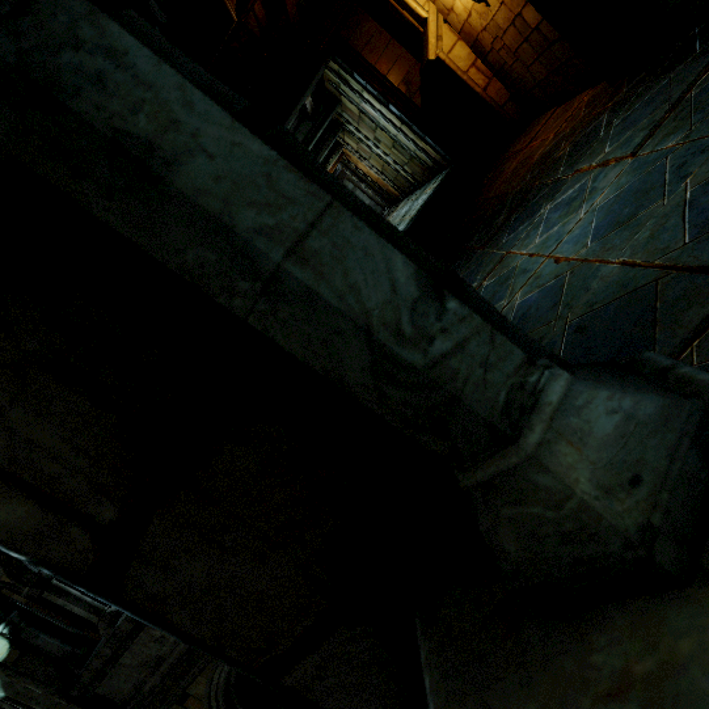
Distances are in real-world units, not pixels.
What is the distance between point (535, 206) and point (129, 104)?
5.07m

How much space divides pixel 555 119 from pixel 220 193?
755 centimetres

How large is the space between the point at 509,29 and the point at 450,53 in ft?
4.59

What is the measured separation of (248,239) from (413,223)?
9520mm

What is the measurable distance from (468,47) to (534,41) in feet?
5.63

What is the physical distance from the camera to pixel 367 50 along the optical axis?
868cm

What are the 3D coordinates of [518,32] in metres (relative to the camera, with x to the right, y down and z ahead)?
(2.34, -4.60, 5.98)

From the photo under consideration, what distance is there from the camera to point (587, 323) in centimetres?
245

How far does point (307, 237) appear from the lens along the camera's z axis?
0.48 meters

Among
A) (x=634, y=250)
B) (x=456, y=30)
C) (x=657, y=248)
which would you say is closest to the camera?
(x=657, y=248)

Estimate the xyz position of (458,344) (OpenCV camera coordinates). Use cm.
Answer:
(13, -1, 52)

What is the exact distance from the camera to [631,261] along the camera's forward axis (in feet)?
8.08

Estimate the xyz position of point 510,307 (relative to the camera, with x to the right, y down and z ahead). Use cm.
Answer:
(134, -40, 357)

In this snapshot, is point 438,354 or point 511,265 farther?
point 511,265

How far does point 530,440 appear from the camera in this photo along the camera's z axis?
0.53m

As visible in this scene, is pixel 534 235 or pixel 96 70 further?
pixel 534 235

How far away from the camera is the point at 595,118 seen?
4.76m

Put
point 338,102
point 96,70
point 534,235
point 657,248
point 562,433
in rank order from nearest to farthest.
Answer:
point 96,70, point 562,433, point 657,248, point 534,235, point 338,102

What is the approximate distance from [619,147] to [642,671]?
428 centimetres

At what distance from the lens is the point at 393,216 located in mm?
17953

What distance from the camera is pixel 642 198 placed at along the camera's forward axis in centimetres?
284

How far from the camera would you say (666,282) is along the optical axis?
2.09m

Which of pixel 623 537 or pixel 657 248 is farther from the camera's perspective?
pixel 657 248
